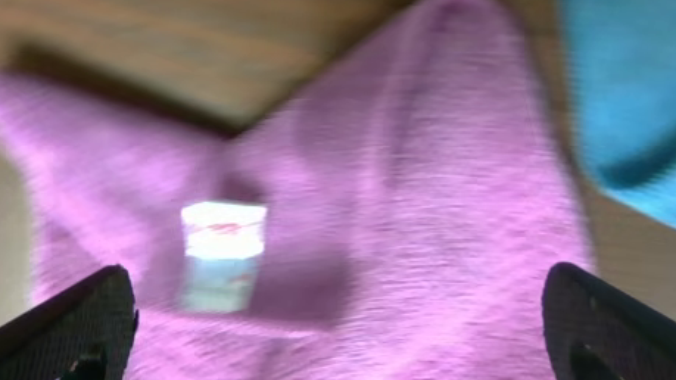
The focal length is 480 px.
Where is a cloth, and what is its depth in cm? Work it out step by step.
Location: (399, 165)
Edge pixels: (34, 271), (564, 176)
Apparent span = sqrt((564 - 34)**2 + (271 - 176)**2) = 538 px
Actual span ~ 21.7 cm
Depth = focal length * actual span / apparent span = 480 * 21.7 / 538 = 19.4 cm
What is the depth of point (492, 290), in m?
0.20
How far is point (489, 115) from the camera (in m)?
0.19
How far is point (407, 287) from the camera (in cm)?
19.1
